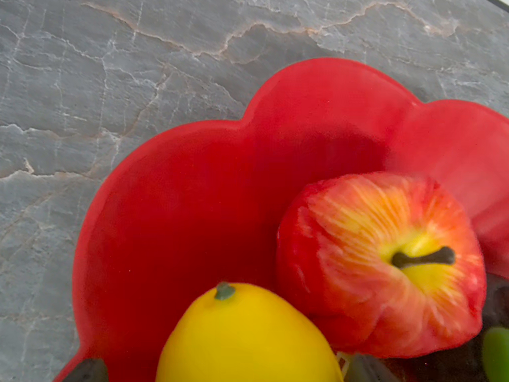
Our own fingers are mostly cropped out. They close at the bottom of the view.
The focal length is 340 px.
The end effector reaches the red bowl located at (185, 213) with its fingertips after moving 1.4cm left, 1.9cm up and 4.9cm forward.
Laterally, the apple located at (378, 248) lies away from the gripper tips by 5.0cm right.
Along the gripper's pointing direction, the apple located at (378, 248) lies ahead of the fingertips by 2.4cm.
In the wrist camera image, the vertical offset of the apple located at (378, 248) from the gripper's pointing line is 2.2cm up.
